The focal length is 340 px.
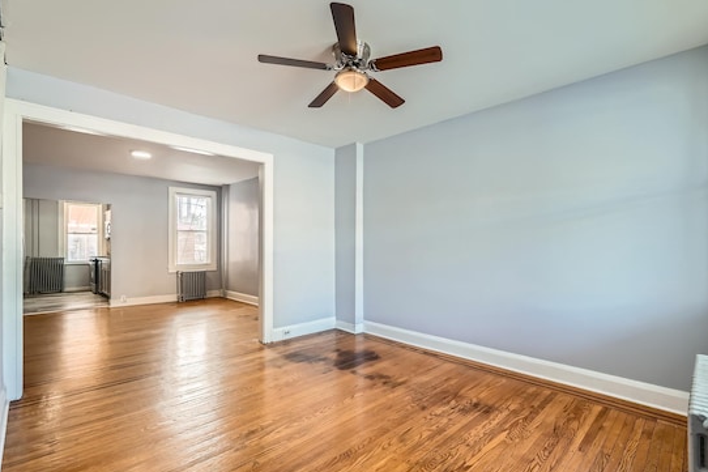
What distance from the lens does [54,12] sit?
208 centimetres

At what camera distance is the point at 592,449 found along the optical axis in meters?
1.98

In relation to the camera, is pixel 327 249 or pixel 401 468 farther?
pixel 327 249

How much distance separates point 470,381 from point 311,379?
1.43m

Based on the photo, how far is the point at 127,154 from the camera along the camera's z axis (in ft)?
16.8

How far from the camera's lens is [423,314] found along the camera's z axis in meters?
3.94

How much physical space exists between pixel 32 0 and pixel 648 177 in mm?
4175

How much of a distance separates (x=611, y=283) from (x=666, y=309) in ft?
1.19

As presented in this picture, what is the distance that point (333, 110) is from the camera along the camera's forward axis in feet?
11.3

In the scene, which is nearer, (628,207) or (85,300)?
(628,207)

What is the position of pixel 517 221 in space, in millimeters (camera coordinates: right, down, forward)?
(1566, -137, 3170)

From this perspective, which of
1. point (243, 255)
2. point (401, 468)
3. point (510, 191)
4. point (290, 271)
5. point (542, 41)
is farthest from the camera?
point (243, 255)

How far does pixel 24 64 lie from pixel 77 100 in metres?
0.37

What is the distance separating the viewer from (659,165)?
243cm

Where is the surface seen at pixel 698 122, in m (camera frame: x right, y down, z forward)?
(2.41, -0.80, 2.29)

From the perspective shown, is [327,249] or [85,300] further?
[85,300]

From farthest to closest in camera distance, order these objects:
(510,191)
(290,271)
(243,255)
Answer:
(243,255) → (290,271) → (510,191)

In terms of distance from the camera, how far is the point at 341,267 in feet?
15.7

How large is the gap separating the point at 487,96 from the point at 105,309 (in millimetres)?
7079

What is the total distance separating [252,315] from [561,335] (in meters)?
4.53

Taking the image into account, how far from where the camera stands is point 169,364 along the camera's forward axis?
11.4 feet

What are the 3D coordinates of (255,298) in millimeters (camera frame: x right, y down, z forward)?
(-1993, 1273, 6923)

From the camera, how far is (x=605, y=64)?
2.54m
